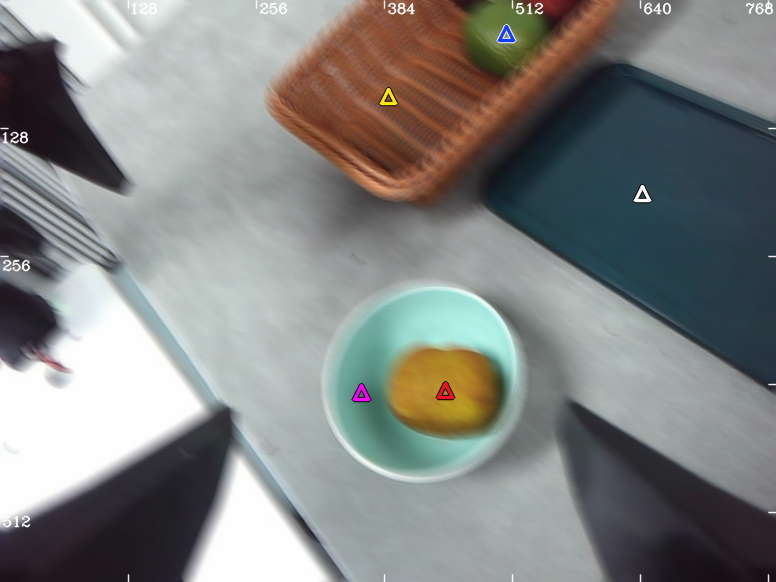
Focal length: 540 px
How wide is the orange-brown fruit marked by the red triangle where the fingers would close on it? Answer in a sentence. I'd say 2.8 inches.
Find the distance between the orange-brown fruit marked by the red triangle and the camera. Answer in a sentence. It's 12.8 inches away.
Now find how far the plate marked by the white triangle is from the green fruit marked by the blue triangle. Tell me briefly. Best guess: 6.3 inches.
